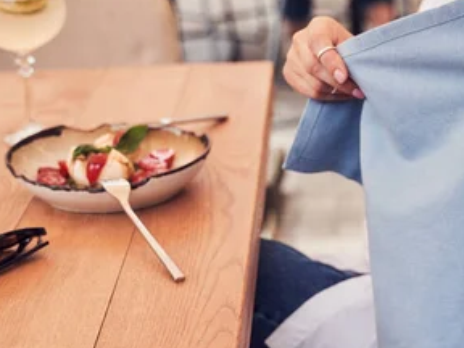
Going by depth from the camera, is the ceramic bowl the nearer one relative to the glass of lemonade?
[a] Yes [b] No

a

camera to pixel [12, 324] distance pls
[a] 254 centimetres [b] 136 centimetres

b

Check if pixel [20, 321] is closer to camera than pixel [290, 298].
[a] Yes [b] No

a

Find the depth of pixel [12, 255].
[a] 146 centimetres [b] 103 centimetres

a

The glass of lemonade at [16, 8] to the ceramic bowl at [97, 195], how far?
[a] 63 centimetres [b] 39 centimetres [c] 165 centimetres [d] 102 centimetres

b

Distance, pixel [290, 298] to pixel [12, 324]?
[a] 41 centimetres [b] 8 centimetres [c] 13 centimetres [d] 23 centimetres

a

